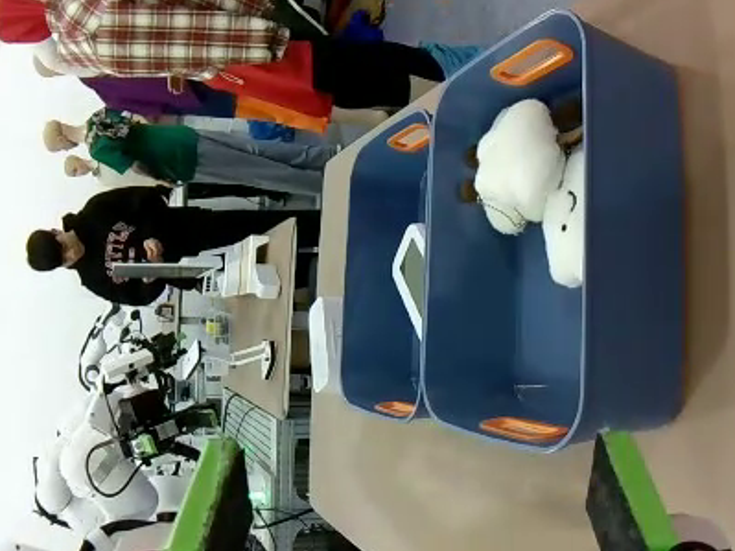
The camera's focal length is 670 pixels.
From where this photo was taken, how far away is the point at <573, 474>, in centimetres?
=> Around 48.4 centimetres.
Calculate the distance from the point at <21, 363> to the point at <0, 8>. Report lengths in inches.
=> Around 143.8 inches.
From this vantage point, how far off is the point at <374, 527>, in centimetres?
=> Around 83.8 centimetres.
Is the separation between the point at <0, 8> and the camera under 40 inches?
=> No.
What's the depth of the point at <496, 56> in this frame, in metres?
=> Around 0.479 metres.
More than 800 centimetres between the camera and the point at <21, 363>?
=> No.
